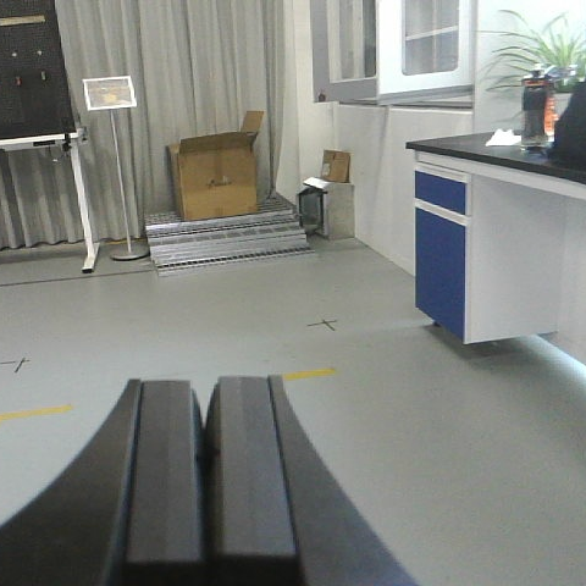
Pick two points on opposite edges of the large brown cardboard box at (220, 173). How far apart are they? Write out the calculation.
Real size ≈ 52.0 cm
Edge pixels: (216, 135), (226, 215)
Size in pixels = sqrt((226 - 216)^2 + (215 - 135)^2) = 81 px
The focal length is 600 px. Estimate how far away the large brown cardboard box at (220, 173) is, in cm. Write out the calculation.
Depth = focal length * real size / size in pixels = 600 * 52.0 / 81 = 385.2 cm
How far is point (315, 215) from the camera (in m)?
4.09
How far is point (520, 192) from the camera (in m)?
1.97
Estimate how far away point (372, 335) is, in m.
2.47
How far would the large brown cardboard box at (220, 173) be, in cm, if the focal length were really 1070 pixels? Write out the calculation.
Depth = focal length * real size / size in pixels = 1070 * 52.0 / 81 = 686.9 cm
